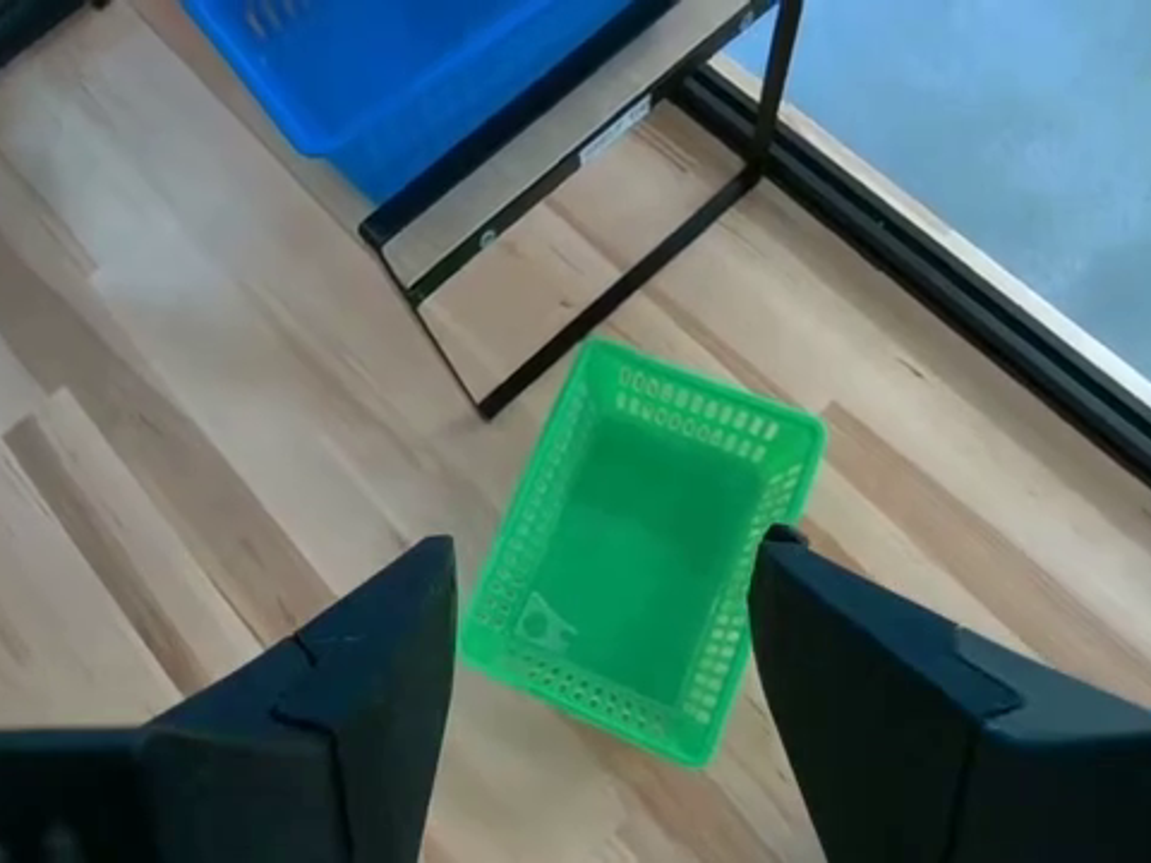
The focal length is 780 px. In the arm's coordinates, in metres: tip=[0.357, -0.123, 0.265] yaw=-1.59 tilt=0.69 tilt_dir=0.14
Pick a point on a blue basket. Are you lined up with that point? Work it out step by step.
Blue basket: pixel (363, 106)
Going straight down, the gripper lands at: (634, 653)
Offset right in the image ≈ -0.067 m
Offset up in the image ≈ 0.135 m
Image right, in the arm's axes = (cos(yaw), sin(yaw)) = (cos(-1.59), sin(-1.59)) = (-0.019, -1.000)
Image up, in the arm's axes = (-sin(yaw), cos(yaw)) = (1.000, -0.019)
Move = offset right × image right + offset up × image up = -0.067 × (-0.019, -1.000) + 0.135 × (1.000, -0.019) = (0.136, 0.064) m
Target = tip + move = (0.357, -0.123) + (0.136, 0.064) = (0.493, -0.059) m
Length of the move = √(0.136² + 0.064²) = 0.150 m
Lined up (within 0.02 m)? 0.150 ≥ 0.02, so no
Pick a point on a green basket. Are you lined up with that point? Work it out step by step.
Green basket: pixel (672, 468)
Going straight down, the gripper lands at: (634, 653)
Offset right in the image ≈ 0.021 m
Offset up in the image ≈ 0.089 m
Image right, in the arm's axes = (cos(yaw), sin(yaw)) = (cos(-1.59), sin(-1.59)) = (-0.019, -1.000)
Image up, in the arm's axes = (-sin(yaw), cos(yaw)) = (1.000, -0.019)
Move = offset right × image right + offset up × image up = 0.021 × (-0.019, -1.000) + 0.089 × (1.000, -0.019) = (0.089, -0.023) m
Target = tip + move = (0.357, -0.123) + (0.089, -0.023) = (0.446, -0.146) m
Length of the move = √(0.089² + (-0.023)²) = 0.092 m
Lined up (within 0.02 m)? 0.092 ≥ 0.02, so no
